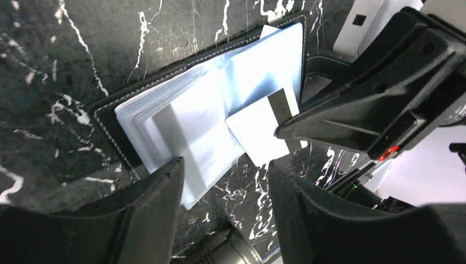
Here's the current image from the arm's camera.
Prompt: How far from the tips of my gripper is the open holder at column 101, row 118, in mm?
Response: 74 millimetres.

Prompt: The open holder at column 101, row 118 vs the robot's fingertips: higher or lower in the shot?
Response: Higher.

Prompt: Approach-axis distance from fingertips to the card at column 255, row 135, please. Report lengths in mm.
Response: 42 millimetres.

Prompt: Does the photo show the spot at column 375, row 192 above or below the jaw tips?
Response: Below.

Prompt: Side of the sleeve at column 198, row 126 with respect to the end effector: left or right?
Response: Left.

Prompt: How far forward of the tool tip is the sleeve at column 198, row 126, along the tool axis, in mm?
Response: 20 millimetres.

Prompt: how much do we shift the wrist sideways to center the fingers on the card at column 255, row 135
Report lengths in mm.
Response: 25 millimetres right.

